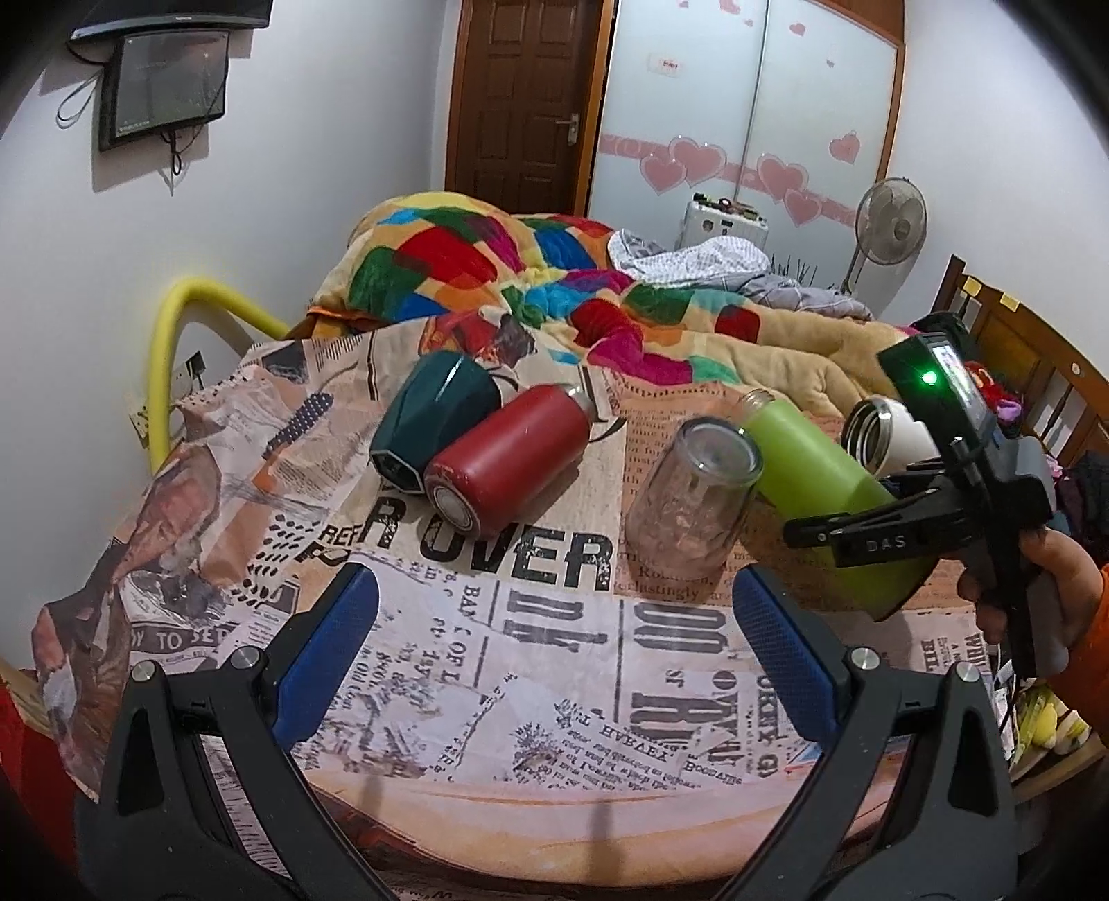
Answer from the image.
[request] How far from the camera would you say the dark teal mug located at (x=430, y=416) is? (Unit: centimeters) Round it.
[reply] 27
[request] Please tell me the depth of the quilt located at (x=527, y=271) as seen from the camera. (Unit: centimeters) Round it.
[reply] 84
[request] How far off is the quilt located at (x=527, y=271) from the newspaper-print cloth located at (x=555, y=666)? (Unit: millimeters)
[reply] 795
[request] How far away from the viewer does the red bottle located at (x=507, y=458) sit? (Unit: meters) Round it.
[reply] 0.25
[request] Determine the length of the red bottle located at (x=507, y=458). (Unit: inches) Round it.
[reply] 5
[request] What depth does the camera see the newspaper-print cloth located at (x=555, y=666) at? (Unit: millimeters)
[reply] 210
